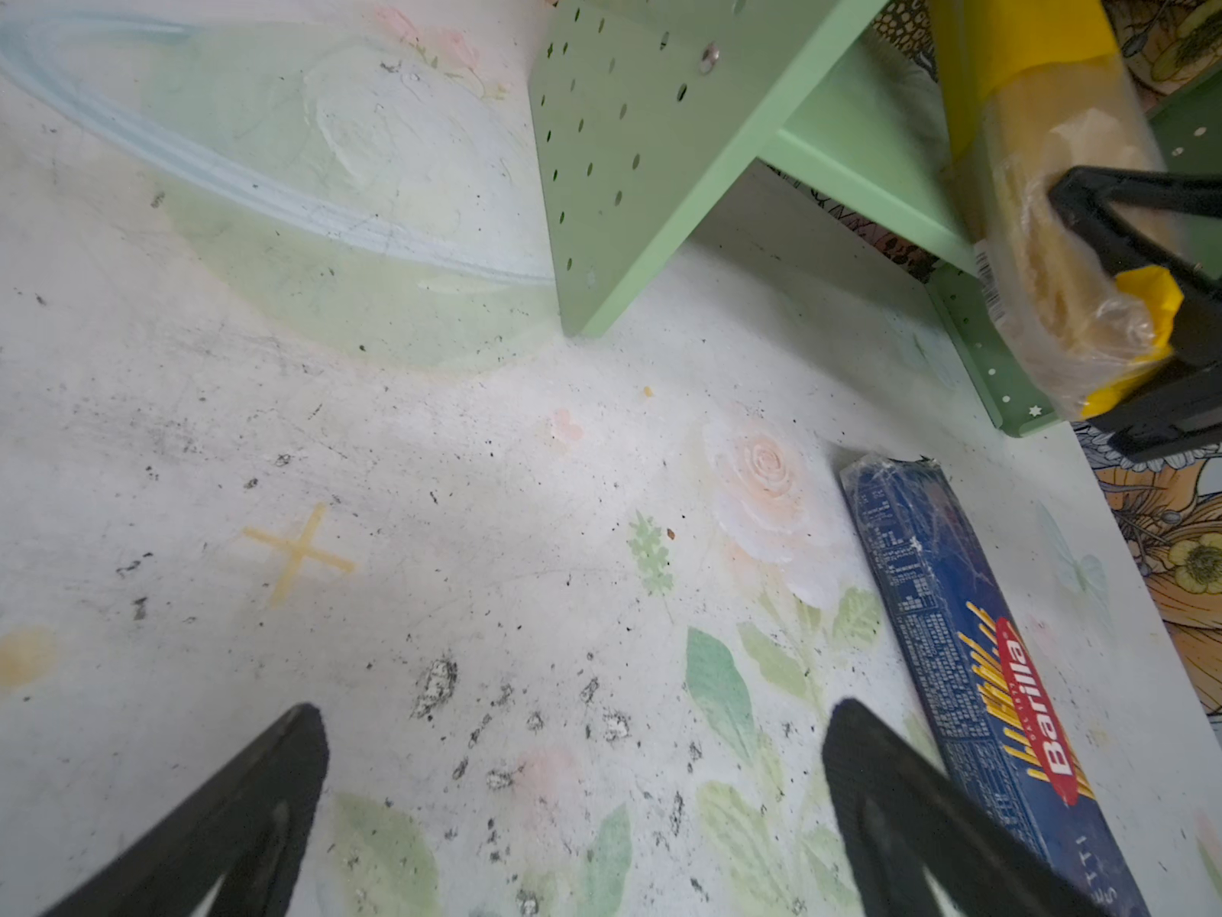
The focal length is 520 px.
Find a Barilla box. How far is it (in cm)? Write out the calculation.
Location: (1012, 762)
Edges: (929, 722), (1036, 673)
Apparent size = sqrt((1036 - 929)**2 + (722 - 673)**2) = 118 px
Physical size ~ 6.1 cm
Depth = focal length * physical size / apparent size = 520 * 6.1 / 118 = 26.9 cm
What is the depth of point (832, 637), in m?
0.269
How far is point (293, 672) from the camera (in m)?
0.150
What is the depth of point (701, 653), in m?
0.224
